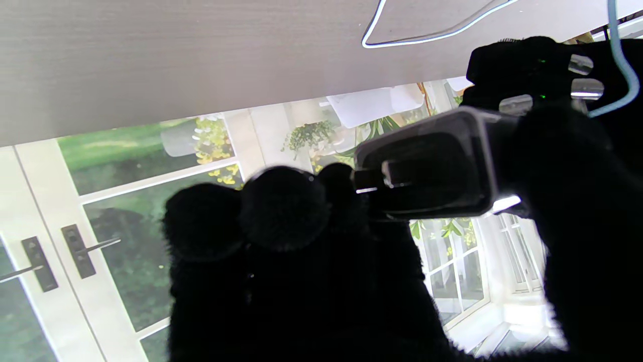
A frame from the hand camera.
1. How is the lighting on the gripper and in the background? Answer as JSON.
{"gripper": "very dark, in silhouette", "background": "bright"}
2. So how far away from us is the spot at [432, 166] in this picture?
It's roughly 8.4 cm from the lens.
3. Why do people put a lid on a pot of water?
A lid keeps the heat in, so the water boils faster.
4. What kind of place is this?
It is a bright room with glass doors, windows and plants.
5. In terms of distance from the camera, by what margin does the surface at [163, 178] exceed the surface at [461, 168]?
About 32.7 cm.
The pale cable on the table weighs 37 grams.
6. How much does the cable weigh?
The cable weighs 37 grams.
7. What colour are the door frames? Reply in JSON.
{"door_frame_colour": "white"}
